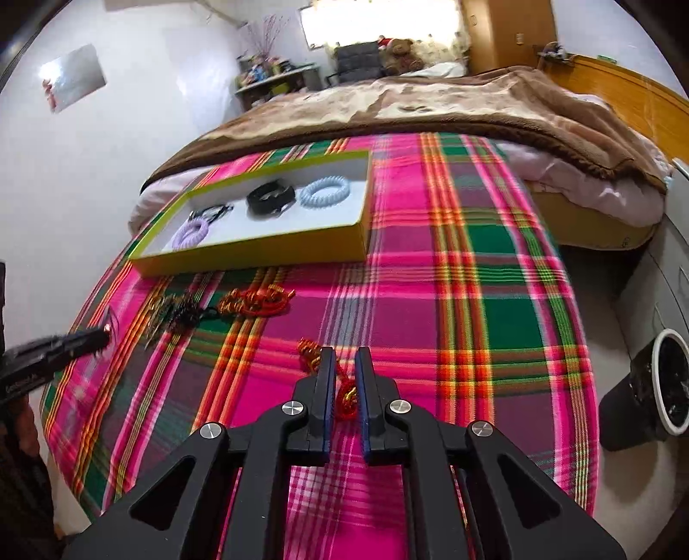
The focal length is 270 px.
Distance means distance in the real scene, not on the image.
Operator: Now find how far pixel 377,330 is from pixel 312,449. Tell me briefly.
Robot: Around 9.9 cm.
Operator: How far does pixel 166,166 lie from the point of view of this shot? Answer in a sentence.
Robot: I'd estimate 68.9 cm.
Operator: What's the distance to pixel 312,449 from the camera position? Tell me briefly.
Robot: Around 6.4 cm.
Operator: What is the direct line distance between pixel 166,166 and pixel 450,437? Tell me briefly.
Robot: Roughly 100.5 cm.
Operator: depth from camera for pixel 396,270
Tell me briefly.
Robot: About 18.4 cm.
Operator: Tell me how far into the scene pixel 450,437 sits, measured from the camera. Tell me briefly.
Robot: Estimated at 6.6 cm.
Operator: Depth of pixel 217,268 from the viewer? Answer in a sentence.
Robot: I'd say 22.5 cm.
Operator: nearer the camera? pixel 370,496 or pixel 377,330
Answer in a sentence.
Robot: I'd say pixel 370,496.
